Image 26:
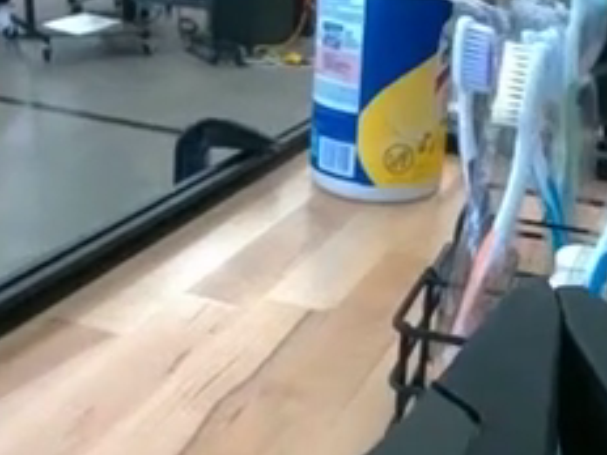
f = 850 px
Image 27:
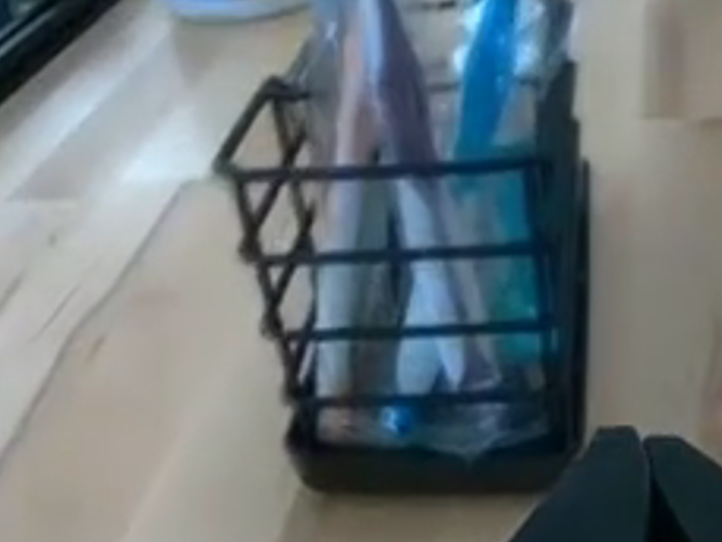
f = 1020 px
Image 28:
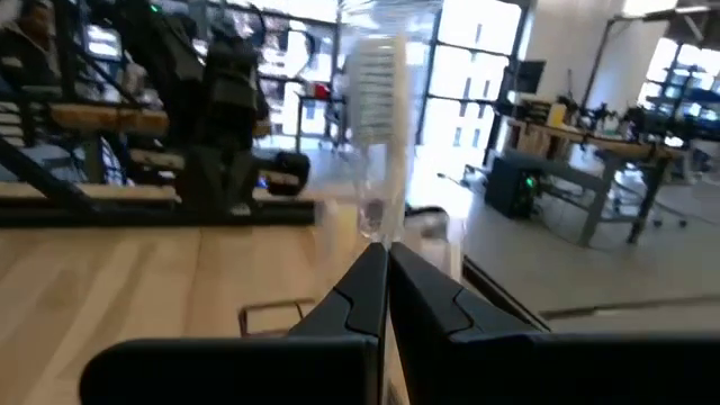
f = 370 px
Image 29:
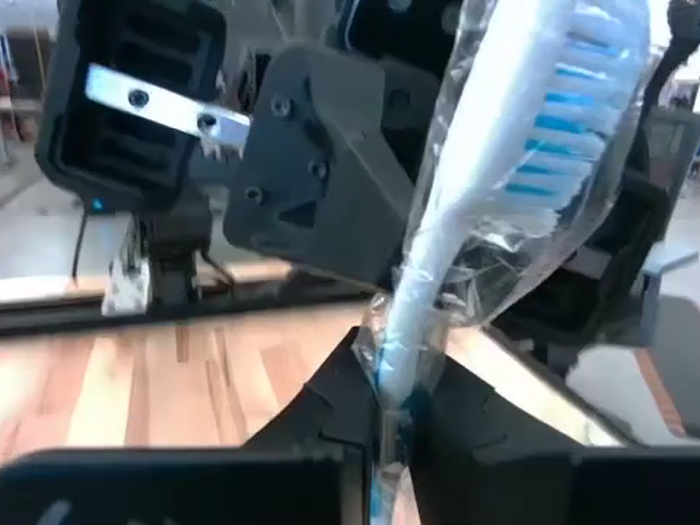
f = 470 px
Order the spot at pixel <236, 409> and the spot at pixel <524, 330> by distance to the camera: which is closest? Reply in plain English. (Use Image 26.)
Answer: The spot at pixel <524, 330> is in front.
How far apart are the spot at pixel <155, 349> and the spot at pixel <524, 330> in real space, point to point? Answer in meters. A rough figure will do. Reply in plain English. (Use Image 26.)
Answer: Just about 0.27 m.
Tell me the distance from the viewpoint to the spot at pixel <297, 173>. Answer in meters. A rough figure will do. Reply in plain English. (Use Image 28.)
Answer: Estimated at 0.43 m.
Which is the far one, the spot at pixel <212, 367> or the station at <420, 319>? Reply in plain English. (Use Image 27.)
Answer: The spot at pixel <212, 367>, by depth.
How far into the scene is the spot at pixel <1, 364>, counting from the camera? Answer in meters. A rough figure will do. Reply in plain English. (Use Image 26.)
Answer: Roughly 0.34 m from the viewpoint.
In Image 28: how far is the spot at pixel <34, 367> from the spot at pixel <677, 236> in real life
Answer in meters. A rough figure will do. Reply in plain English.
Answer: ~4.30 m
